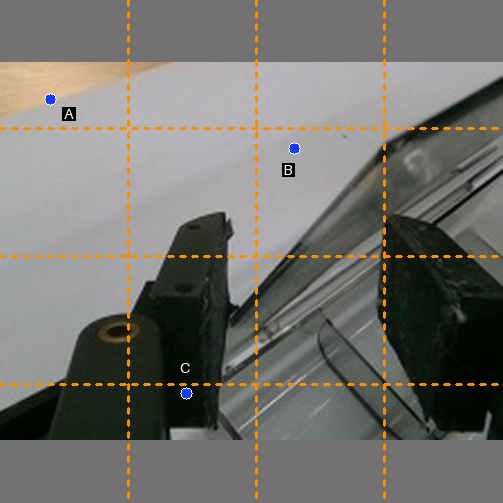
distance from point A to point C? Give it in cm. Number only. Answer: 27.4
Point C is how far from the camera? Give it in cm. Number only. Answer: 8.1
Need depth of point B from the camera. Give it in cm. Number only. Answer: 28.1
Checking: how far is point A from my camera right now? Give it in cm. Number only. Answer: 30.0
